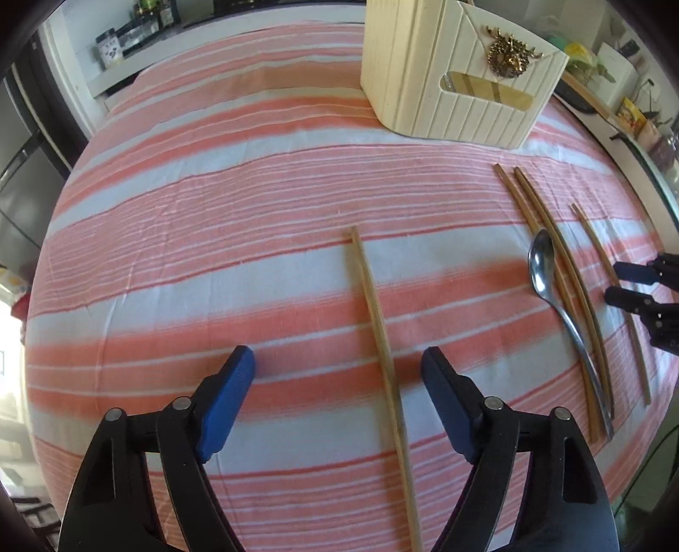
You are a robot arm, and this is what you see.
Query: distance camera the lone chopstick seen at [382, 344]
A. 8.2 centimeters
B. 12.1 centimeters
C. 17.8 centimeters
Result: B
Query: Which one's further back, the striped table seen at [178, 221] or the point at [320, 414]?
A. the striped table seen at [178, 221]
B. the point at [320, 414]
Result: A
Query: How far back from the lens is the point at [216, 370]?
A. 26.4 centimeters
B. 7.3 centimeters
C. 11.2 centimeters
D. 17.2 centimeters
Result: C
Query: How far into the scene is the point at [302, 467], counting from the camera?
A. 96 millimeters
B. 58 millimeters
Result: A
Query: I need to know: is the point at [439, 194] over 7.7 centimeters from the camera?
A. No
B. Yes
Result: B
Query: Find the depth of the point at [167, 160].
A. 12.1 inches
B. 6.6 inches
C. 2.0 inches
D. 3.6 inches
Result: B
